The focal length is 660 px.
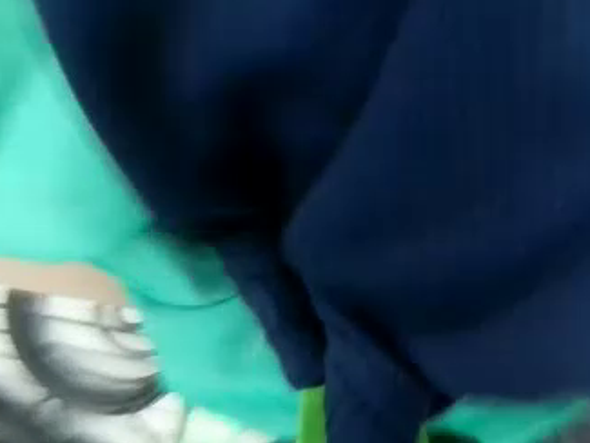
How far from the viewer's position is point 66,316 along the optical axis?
550mm

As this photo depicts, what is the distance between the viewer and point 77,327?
555 millimetres

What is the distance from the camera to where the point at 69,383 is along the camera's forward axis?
57.8cm

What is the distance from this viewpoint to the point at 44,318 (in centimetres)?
55.2

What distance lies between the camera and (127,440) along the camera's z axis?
0.62 meters

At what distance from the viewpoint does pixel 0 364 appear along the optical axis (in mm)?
586

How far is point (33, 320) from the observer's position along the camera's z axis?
0.55 metres

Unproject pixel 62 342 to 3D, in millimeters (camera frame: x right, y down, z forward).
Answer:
(-210, 105, 563)

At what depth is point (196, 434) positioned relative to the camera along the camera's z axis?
0.58 m
